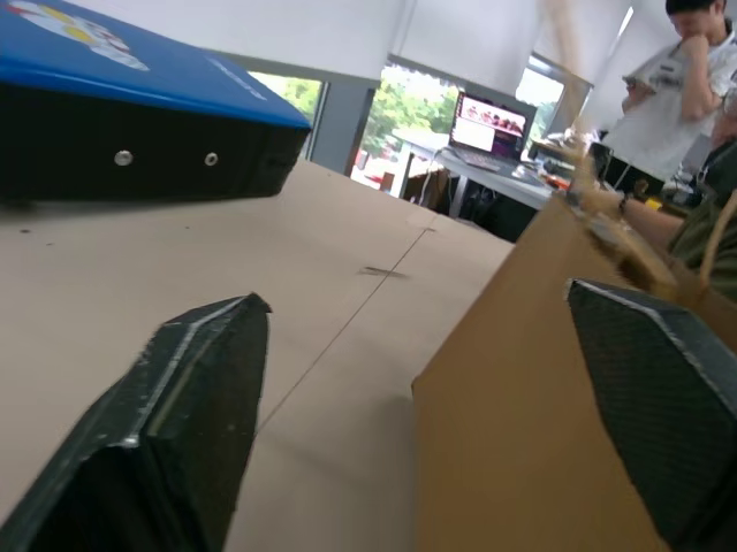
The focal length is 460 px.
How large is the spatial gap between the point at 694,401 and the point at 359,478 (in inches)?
7.86

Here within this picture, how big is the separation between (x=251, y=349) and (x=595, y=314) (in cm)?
6.8

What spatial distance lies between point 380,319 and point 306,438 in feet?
0.499

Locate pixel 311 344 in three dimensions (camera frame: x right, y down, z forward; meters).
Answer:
(-0.043, 0.048, 0.323)

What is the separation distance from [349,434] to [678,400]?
0.217 metres

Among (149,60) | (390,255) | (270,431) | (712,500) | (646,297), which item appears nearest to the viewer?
(712,500)

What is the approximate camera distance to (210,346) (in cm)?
6.9

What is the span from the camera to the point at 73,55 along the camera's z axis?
0.314 metres

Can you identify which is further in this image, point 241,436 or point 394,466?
point 394,466

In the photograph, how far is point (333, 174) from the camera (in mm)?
724

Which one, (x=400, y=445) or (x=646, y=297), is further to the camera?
(x=400, y=445)

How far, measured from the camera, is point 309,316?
352 mm

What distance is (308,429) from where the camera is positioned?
0.831ft

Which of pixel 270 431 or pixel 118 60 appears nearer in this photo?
pixel 270 431

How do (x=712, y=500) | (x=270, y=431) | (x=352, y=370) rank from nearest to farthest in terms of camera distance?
(x=712, y=500), (x=270, y=431), (x=352, y=370)

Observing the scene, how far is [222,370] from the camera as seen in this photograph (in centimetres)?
6.9

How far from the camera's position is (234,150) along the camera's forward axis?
0.443 metres

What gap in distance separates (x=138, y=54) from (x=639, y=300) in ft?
1.458

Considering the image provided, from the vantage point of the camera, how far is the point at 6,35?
0.285 meters

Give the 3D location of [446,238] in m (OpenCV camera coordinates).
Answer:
(0.100, -0.052, 0.616)

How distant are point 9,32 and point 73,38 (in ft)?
0.180

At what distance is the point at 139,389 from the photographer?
60 millimetres

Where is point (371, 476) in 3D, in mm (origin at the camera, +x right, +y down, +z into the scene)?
(0, 106, 237)
